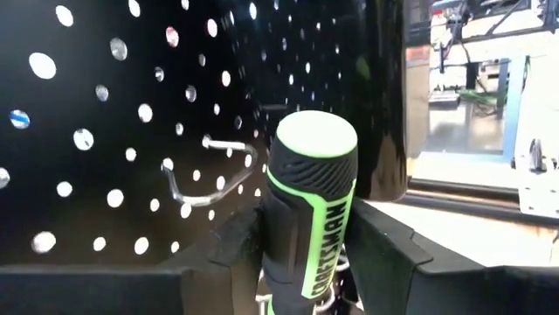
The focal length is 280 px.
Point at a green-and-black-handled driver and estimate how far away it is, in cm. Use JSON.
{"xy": [311, 174], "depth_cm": 7.6}
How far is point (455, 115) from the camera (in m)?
2.324
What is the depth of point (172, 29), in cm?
13.1
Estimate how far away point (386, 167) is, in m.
0.123
